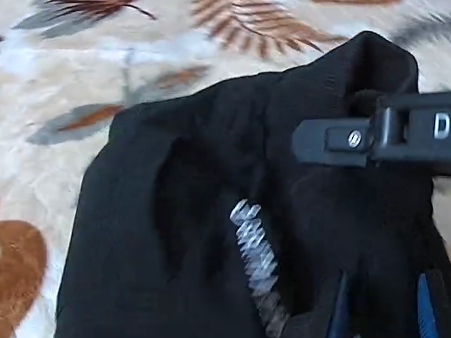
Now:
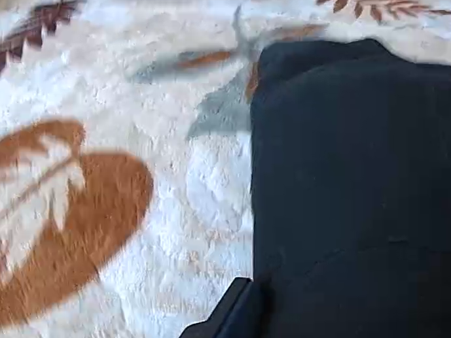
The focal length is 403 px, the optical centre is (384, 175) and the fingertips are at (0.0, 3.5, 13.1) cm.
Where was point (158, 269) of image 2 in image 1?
[53, 329]
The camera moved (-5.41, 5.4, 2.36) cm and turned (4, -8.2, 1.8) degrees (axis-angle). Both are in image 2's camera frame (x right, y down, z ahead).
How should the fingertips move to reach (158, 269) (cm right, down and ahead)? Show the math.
In image 1: (53, 329)
Lens distortion: too large to triangulate
Depth ≈ 12.3 cm
Right of the camera ≈ -7.9 cm
Down from the camera ≈ 3.3 cm
From the fingertips = (right, down, depth) - fingertips = (-7.9, 3.3, 12.3) - (0.0, 3.5, 13.1) = (-7.9, -0.2, -0.8) cm
Between the fingers? no
